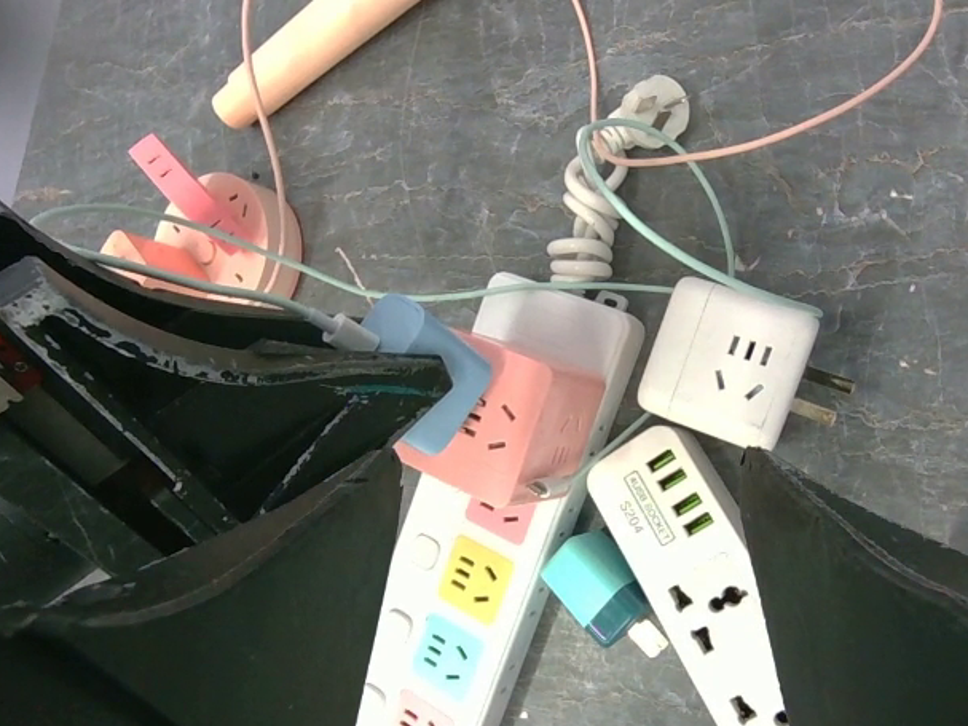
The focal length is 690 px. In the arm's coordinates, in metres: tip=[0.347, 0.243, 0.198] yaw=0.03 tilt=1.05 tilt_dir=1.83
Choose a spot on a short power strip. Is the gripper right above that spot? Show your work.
Short power strip: pixel (450, 647)
Where the gripper would land: (718, 467)
Offset right in the image ~ -0.131 m
Offset up in the image ~ -0.086 m
Image right, in the arm's axes = (cos(yaw), sin(yaw)) = (cos(0.03), sin(0.03)) = (1.000, 0.030)
Image up, in the arm's axes = (-sin(yaw), cos(yaw)) = (-0.030, 1.000)
Move = offset right * image right + offset up * image up = -0.131 * (1.000, 0.030) + (-0.086) * (-0.030, 1.000) = (-0.128, -0.090) m
Target = tip + move = (0.347, 0.243) + (-0.128, -0.090) = (0.219, 0.153) m
Distance to move = sqrt((-0.128)**2 + (-0.090)**2) = 0.156 m
Lined up (within 0.02 m)? 0.156 >= 0.02, so no
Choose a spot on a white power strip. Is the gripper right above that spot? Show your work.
White power strip: pixel (656, 487)
Where the gripper would land: (718, 467)
Offset right in the image ~ -0.025 m
Offset up in the image ~ -0.008 m
Image right, in the arm's axes = (cos(yaw), sin(yaw)) = (cos(0.03), sin(0.03)) = (1.000, 0.030)
Image up, in the arm's axes = (-sin(yaw), cos(yaw)) = (-0.030, 1.000)
Move = offset right * image right + offset up * image up = -0.025 * (1.000, 0.030) + (-0.008) * (-0.030, 1.000) = (-0.025, -0.009) m
Target = tip + move = (0.347, 0.243) + (-0.025, -0.009) = (0.322, 0.234) m
Distance to move = sqrt((-0.025)**2 + (-0.009)**2) = 0.027 m
Lined up (within 0.02 m)? 0.027 >= 0.02, so no
